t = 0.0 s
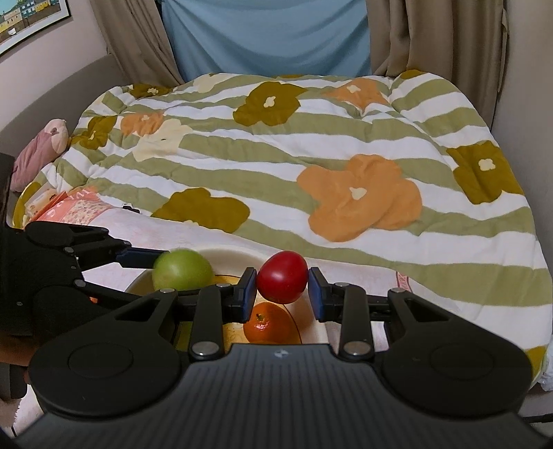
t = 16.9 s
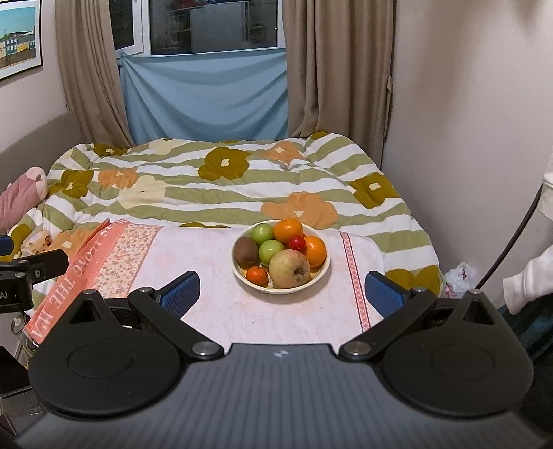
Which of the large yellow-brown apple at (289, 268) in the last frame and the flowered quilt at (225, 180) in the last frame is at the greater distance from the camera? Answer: Of the two, the large yellow-brown apple at (289, 268) in the last frame and the flowered quilt at (225, 180) in the last frame, the farther is the flowered quilt.
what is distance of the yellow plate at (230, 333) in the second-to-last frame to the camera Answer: The distance from the camera to the yellow plate at (230, 333) in the second-to-last frame is 202 mm.
